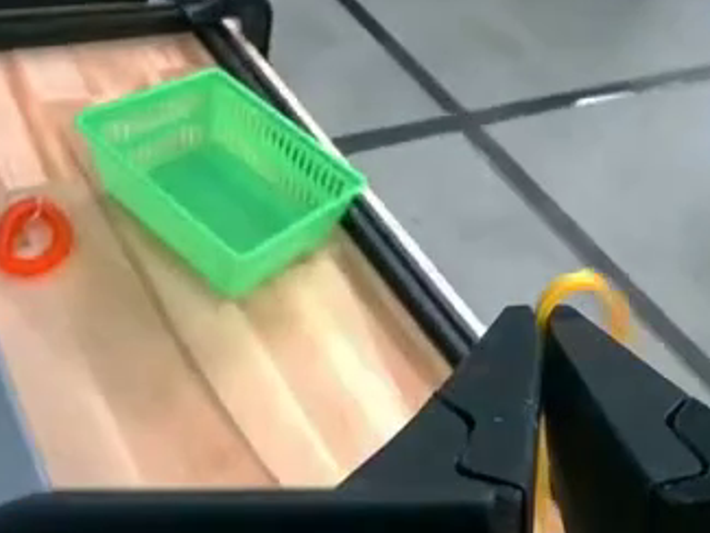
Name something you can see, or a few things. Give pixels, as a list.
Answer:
- thin yellow-tan rubber band (571, 298)
- thin strip (536, 459)

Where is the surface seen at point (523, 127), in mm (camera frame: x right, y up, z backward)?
(528, 435, -2166)

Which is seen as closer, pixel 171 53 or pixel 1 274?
pixel 1 274

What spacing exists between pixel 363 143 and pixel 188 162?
1466 millimetres

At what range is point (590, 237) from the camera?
6.175 ft

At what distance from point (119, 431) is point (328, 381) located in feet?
0.371

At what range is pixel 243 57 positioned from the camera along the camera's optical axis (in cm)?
63.3

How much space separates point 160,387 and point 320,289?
11.6cm

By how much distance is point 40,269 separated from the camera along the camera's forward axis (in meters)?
0.453

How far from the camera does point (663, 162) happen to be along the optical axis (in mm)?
2187

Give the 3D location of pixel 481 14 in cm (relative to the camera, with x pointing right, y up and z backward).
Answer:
(48.0, 96.1, -262.2)

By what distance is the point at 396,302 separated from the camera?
0.486 meters

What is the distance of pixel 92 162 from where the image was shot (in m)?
0.522

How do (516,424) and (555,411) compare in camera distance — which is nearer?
(516,424)

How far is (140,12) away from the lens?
62.3cm

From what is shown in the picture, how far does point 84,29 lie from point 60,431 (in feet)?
1.149

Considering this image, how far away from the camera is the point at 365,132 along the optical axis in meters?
2.005

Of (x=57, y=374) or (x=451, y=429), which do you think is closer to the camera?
(x=451, y=429)
